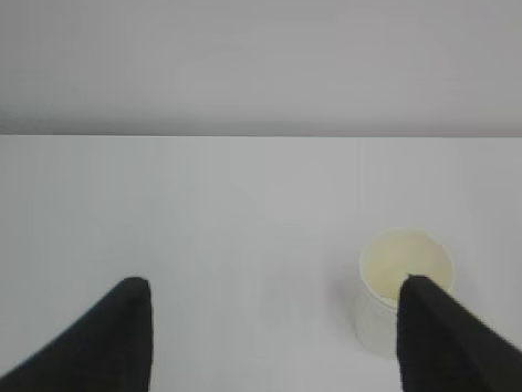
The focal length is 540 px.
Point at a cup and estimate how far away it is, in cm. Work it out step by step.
Location: (402, 253)
Edge pixels: (356, 330), (433, 238)
Span in pixels = sqrt((433 - 356)^2 + (330 - 238)^2) = 120 px
Actual span ≈ 9.4 cm
Depth = focal length * actual span / span in pixels = 540 * 9.4 / 120 = 42.3 cm
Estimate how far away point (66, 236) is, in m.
0.52
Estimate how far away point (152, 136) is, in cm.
62.8
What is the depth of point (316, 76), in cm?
60.2
